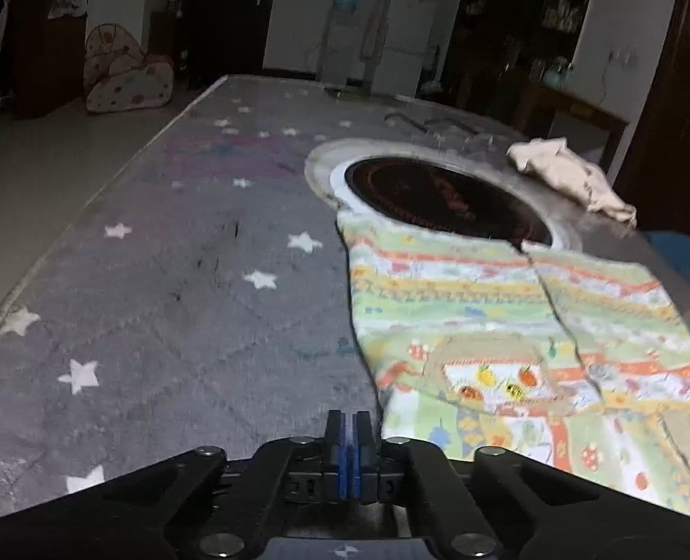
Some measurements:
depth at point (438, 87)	4.28 m
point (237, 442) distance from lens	0.17 m
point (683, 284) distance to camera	0.44 m
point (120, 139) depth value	2.36 m
